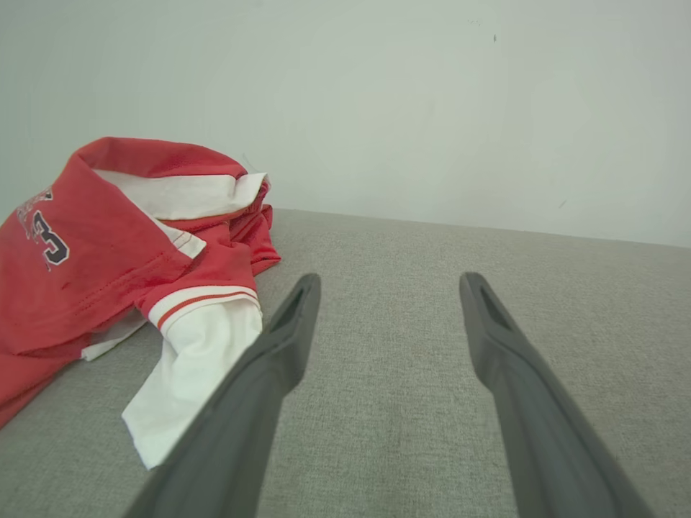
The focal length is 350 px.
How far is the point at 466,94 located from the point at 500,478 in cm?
52.1

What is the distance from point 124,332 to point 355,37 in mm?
489

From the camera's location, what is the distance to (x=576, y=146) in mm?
518

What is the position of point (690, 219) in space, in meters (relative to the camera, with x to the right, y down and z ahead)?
(0.604, -0.071, 0.528)

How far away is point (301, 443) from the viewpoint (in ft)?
0.585

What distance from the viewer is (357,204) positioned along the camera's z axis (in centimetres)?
61.4

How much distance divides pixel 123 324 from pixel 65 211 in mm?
82

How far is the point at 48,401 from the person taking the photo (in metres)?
0.211

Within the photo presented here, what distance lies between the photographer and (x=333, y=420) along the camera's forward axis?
18.8cm

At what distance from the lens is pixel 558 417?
56mm

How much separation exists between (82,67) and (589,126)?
813 millimetres

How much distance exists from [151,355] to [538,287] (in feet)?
1.000

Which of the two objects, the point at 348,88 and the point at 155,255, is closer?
the point at 155,255

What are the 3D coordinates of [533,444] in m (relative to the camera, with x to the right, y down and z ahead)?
(0.033, 0.033, 0.056)

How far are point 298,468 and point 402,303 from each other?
0.140 meters

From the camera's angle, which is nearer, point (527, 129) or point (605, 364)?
point (605, 364)

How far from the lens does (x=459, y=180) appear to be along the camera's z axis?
1.873ft

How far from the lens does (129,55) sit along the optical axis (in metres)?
0.573

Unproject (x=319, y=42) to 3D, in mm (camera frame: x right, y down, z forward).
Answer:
(-38, -320, 525)

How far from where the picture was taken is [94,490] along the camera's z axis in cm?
16.7

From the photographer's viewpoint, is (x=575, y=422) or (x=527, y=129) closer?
(x=575, y=422)

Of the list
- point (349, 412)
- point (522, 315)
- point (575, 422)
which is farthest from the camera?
point (522, 315)

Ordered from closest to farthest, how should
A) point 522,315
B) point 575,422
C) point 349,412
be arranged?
point 575,422, point 349,412, point 522,315
